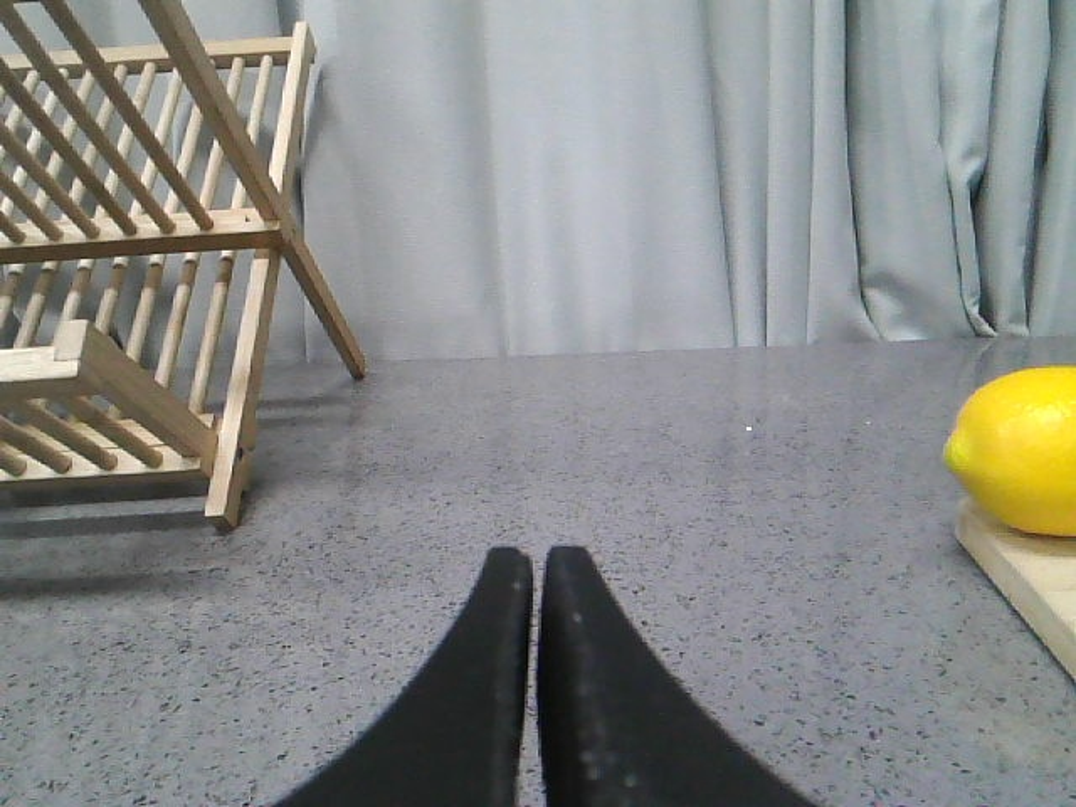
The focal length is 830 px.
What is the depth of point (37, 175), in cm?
44.4
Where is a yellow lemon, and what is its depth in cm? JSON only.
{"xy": [1011, 449], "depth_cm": 30.0}
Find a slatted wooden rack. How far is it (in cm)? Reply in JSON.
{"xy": [131, 172], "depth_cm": 44.9}
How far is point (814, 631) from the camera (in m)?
0.308
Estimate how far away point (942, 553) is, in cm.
35.3
